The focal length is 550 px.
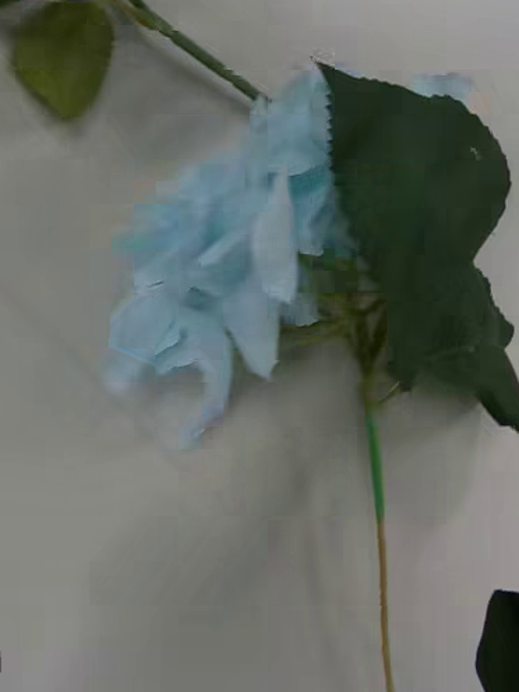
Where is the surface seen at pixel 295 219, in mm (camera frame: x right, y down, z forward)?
(10, -34, 149)

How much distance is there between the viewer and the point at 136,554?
0.617 ft

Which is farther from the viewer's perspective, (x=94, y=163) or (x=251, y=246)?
(x=94, y=163)

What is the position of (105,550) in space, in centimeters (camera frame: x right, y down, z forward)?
(-5.2, 6.9, 18.4)

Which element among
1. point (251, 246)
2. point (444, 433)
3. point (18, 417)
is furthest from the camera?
point (444, 433)

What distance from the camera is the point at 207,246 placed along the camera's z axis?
0.163 m

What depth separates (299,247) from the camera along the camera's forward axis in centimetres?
14.8

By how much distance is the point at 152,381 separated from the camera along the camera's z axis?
0.200 meters

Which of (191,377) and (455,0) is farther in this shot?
(455,0)

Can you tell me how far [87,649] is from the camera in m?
0.177

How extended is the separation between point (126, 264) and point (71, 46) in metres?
0.080

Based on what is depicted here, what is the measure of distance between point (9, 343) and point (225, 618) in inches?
4.88

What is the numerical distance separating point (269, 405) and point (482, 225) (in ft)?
0.332

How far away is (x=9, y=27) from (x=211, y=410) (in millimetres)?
161

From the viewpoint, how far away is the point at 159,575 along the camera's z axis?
0.625 ft

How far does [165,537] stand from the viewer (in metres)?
0.193

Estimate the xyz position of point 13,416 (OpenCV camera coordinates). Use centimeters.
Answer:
(-8.1, 2.3, 17.8)

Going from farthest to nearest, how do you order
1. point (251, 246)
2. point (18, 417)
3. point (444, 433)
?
1. point (444, 433)
2. point (18, 417)
3. point (251, 246)

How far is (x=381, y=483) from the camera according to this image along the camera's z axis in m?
0.235

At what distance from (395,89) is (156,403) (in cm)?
12.9

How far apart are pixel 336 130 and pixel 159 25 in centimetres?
11.8

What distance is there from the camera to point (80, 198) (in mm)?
198

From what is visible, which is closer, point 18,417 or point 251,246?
point 251,246
